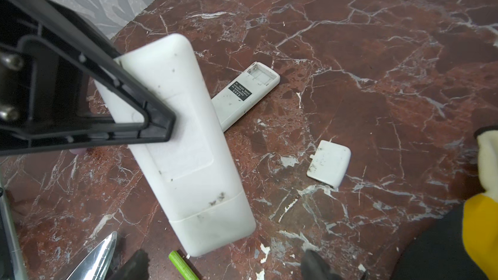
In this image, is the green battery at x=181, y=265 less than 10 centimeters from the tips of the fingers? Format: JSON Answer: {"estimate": false}
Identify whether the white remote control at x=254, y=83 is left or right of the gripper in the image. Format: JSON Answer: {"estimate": "right"}
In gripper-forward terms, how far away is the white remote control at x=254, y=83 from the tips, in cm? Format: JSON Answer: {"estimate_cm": 24.6}
